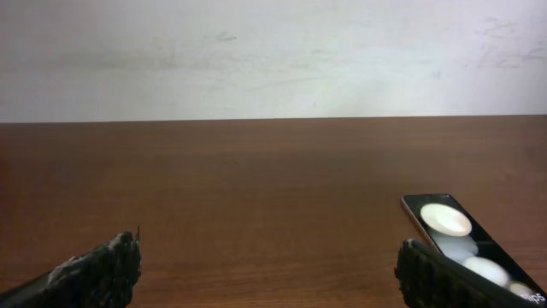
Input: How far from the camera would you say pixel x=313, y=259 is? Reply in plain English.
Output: 0.300 m.
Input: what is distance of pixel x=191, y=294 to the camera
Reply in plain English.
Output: That's 0.264 m.
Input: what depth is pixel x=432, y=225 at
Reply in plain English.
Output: Approximately 0.336 m.
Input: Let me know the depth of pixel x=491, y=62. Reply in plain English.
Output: Pixel x=491, y=62 sits about 0.594 m away.
